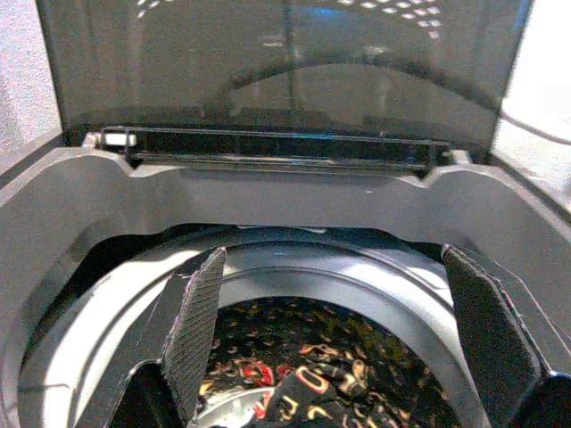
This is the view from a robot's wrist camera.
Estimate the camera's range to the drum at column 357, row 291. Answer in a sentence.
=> The depth at the drum at column 357, row 291 is 45.3 cm.
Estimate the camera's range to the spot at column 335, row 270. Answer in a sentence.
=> The depth at the spot at column 335, row 270 is 45.0 cm.
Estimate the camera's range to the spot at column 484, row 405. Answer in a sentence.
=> The depth at the spot at column 484, row 405 is 8.2 cm.
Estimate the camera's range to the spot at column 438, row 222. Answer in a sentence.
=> The depth at the spot at column 438, row 222 is 36.2 cm.
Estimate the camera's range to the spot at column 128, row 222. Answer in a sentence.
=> The depth at the spot at column 128, row 222 is 34.0 cm.
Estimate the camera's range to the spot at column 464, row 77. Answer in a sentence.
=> The depth at the spot at column 464, row 77 is 33.2 cm.
